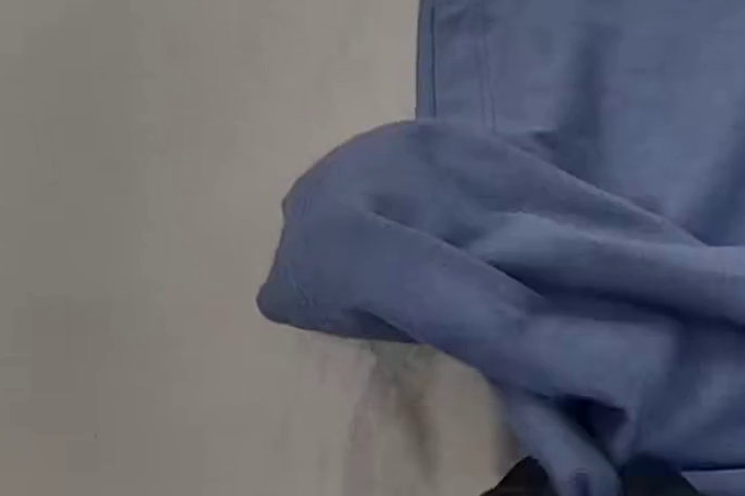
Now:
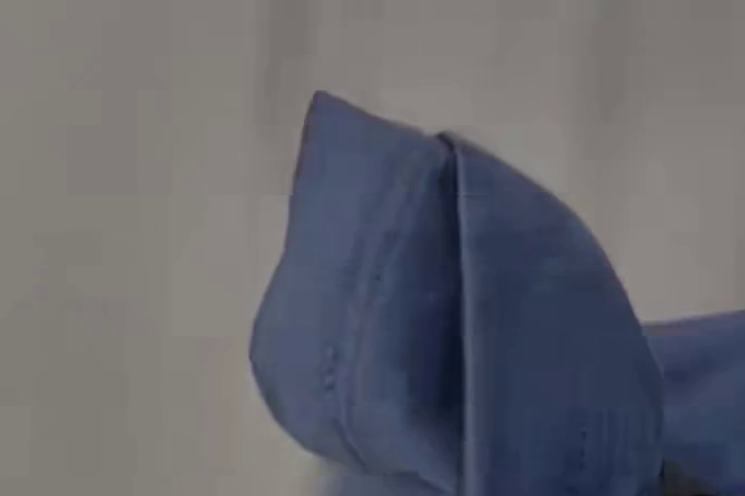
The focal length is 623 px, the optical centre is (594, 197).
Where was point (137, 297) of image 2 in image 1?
[199, 239]
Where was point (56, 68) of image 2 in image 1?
out of view
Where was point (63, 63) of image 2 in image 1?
out of view
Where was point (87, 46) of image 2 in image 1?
out of view
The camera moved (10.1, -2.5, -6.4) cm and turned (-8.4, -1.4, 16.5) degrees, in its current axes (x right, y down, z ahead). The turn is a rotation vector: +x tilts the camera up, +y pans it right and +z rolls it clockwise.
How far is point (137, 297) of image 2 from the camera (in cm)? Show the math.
Match in image 1: (199, 239)
Lens distortion: too large to triangulate
Depth: about 24.5 cm
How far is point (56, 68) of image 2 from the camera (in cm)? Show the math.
Match in image 1: out of view, so can't triangulate
Depth: about 33.4 cm
